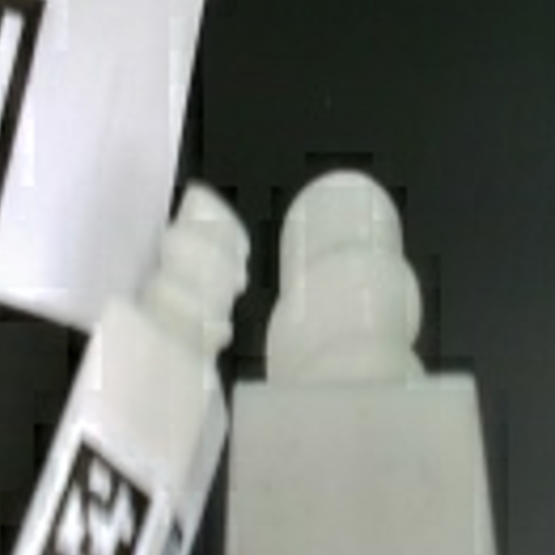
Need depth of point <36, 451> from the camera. 192 millimetres.
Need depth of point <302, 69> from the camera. 216 millimetres.
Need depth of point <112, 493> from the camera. 160 millimetres.
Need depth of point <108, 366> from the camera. 167 millimetres.
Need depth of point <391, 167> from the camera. 208 millimetres.
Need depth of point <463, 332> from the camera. 197 millimetres.
